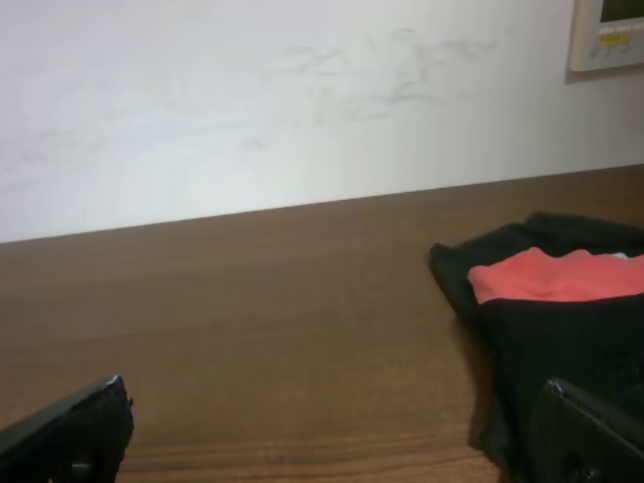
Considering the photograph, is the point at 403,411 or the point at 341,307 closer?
the point at 403,411

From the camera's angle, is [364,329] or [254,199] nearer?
[364,329]

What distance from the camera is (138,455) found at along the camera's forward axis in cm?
29.7

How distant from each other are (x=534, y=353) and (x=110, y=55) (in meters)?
0.566

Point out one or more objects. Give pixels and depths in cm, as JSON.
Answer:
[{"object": "small control panel", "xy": [637, 34], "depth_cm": 54.9}]

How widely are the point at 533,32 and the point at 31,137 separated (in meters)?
0.670

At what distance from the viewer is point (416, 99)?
57.9cm

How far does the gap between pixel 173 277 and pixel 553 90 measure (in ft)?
1.800

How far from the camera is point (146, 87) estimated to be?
55.9 cm

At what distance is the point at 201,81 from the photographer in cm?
55.8

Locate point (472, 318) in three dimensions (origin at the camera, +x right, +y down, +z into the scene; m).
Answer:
(0.127, 0.065, 0.362)

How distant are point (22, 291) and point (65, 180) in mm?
173

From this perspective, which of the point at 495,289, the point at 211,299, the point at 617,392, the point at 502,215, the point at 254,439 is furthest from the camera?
the point at 502,215

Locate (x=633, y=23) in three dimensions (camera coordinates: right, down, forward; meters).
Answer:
(0.400, -0.280, 0.543)

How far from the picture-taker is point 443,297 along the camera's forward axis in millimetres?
408

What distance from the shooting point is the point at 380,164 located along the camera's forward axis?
0.618 m

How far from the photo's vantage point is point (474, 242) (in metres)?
0.476

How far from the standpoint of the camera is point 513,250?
439 millimetres
